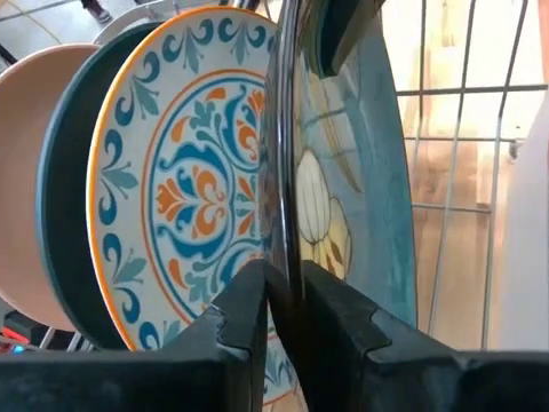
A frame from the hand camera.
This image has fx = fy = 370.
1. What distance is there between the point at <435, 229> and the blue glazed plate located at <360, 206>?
0.121 m
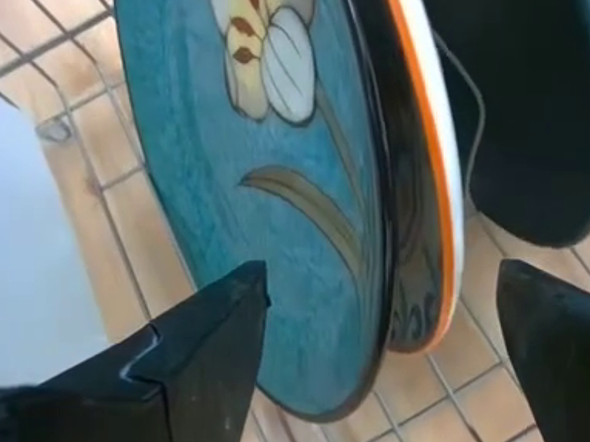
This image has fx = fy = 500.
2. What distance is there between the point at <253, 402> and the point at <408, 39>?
0.208 m
